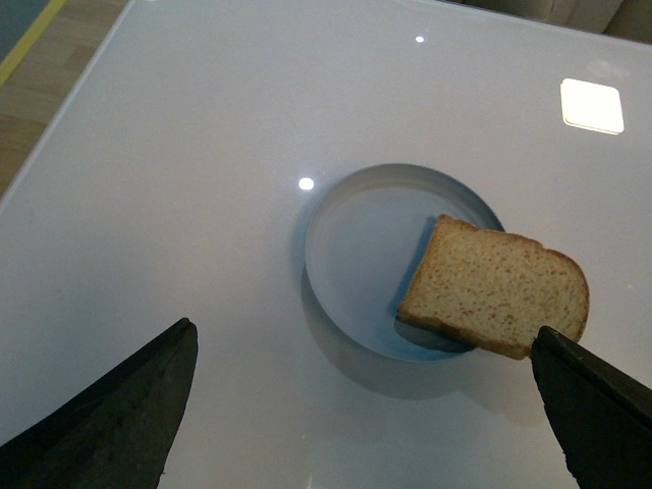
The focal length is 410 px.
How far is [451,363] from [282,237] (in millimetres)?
193

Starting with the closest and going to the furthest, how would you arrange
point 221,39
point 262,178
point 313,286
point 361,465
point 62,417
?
point 62,417
point 361,465
point 313,286
point 262,178
point 221,39

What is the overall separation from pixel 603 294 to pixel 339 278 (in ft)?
0.842

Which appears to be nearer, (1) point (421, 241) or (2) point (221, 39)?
(1) point (421, 241)

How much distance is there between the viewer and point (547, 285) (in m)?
0.345

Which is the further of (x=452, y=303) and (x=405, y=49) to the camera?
(x=405, y=49)

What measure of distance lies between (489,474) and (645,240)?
0.981 feet

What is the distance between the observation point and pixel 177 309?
1.189ft

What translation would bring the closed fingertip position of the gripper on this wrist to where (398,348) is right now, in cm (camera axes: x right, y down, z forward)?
(5.4, 6.3, 24.8)

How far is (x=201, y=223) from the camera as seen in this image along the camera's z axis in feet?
1.318

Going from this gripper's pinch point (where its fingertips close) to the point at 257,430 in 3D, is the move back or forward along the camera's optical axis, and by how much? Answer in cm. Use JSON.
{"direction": "forward", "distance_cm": 22.2}

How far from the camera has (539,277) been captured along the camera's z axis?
349 millimetres

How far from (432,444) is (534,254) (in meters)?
0.186

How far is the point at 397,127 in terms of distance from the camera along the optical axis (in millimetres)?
478

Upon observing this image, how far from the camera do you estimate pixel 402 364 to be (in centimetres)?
34.8

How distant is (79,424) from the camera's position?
65 millimetres

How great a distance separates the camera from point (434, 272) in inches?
14.27

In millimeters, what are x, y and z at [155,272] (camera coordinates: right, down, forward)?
(-158, 21, 377)

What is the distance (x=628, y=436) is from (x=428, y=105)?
0.485 meters

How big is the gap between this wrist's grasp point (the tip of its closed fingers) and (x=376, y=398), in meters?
0.258

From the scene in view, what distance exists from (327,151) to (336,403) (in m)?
0.265

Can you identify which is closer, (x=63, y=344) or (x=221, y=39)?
(x=63, y=344)

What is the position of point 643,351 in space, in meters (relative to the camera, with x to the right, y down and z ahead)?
(0.289, 0.092, 0.367)

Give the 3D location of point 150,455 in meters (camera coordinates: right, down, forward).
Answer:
(-0.034, 0.040, 0.079)

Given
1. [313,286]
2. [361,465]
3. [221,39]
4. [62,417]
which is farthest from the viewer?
[221,39]

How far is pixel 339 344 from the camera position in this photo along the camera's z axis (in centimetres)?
35.3

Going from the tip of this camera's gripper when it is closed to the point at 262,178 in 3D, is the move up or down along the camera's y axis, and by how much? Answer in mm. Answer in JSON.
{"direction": "up", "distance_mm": 97}
